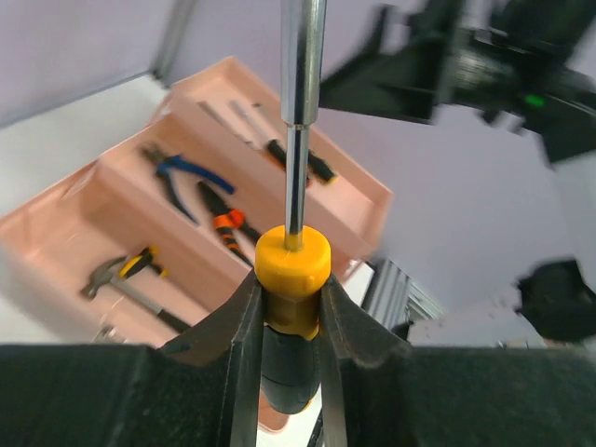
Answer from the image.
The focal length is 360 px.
Point (434, 248) appears at a camera distance of 35 inches.
Of point (359, 152) and point (293, 51), the camera is closer to point (293, 51).
The scene depth at point (291, 37) is 3 inches.
The estimated depth of point (20, 208) from the camera is 17 inches.
